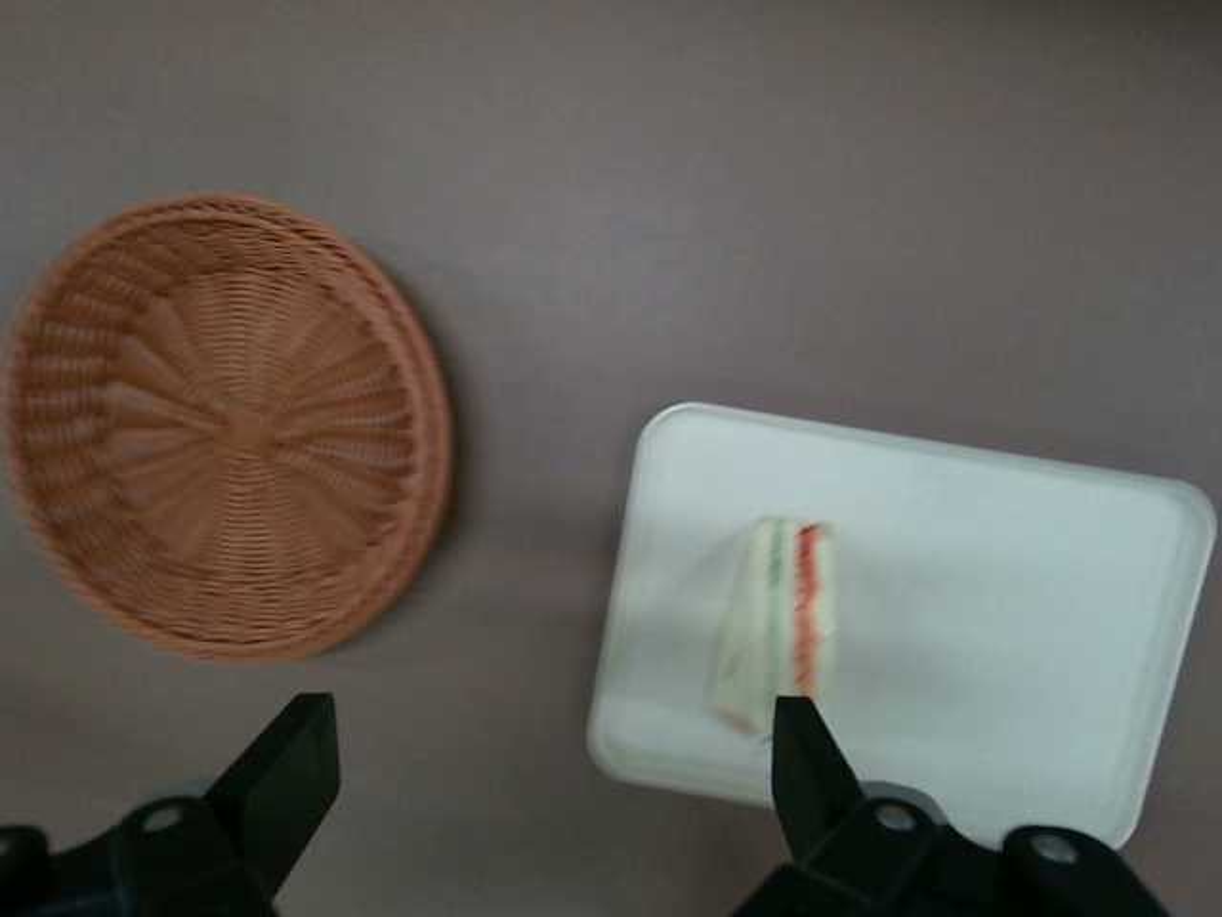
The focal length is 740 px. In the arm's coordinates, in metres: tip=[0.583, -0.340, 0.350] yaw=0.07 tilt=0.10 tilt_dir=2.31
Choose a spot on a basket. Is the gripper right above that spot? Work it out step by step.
Basket: pixel (220, 421)
Where the gripper would land: (625, 500)
Gap right in the image ≈ -0.275 m
Gap up in the image ≈ 0.057 m
Image right, in the arm's axes = (cos(yaw), sin(yaw)) = (cos(0.07), sin(0.07)) = (0.998, 0.070)
Image up, in the arm's axes = (-sin(yaw), cos(yaw)) = (-0.070, 0.998)
Move = gap right × image right + gap up × image up = -0.275 × (0.998, 0.070) + 0.057 × (-0.070, 0.998) = (-0.278, 0.038) m
New position = tip + move = (0.583, -0.340) + (-0.278, 0.038) = (0.305, -0.302) m
Distance to move = √((-0.278)² + 0.038²) = 0.281 m
Lined up (within 0.02 m)? 0.281 ≥ 0.02, so no
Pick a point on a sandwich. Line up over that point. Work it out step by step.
Sandwich: pixel (774, 621)
Where the gripper would land: (625, 500)
Gap right in the image ≈ 0.095 m
Gap up in the image ≈ -0.073 m
Image right, in the arm's axes = (cos(yaw), sin(yaw)) = (cos(0.07), sin(0.07)) = (0.998, 0.070)
Image up, in the arm's axes = (-sin(yaw), cos(yaw)) = (-0.070, 0.998)
Move = gap right × image right + gap up × image up = 0.095 × (0.998, 0.070) + (-0.073) × (-0.070, 0.998) = (0.100, -0.066) m
New position = tip + move = (0.583, -0.340) + (0.100, -0.066) = (0.683, -0.406) m
Distance to move = √(0.100² + (-0.066)²) = 0.120 m
Lined up to begin with (within 0.02 m)? 0.120 ≥ 0.02, so no
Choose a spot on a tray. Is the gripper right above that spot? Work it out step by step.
Tray: pixel (1014, 614)
Where the gripper would land: (625, 500)
Gap right in the image ≈ 0.262 m
Gap up in the image ≈ -0.080 m
Image right, in the arm's axes = (cos(yaw), sin(yaw)) = (cos(0.07), sin(0.07)) = (0.998, 0.070)
Image up, in the arm's axes = (-sin(yaw), cos(yaw)) = (-0.070, 0.998)
Move = gap right × image right + gap up × image up = 0.262 × (0.998, 0.070) + (-0.080) × (-0.070, 0.998) = (0.267, -0.062) m
New position = tip + move = (0.583, -0.340) + (0.267, -0.062) = (0.850, -0.402) m
Distance to move = √(0.267² + (-0.062)²) = 0.274 m
Lined up (within 0.02 m)? 0.274 ≥ 0.02, so no
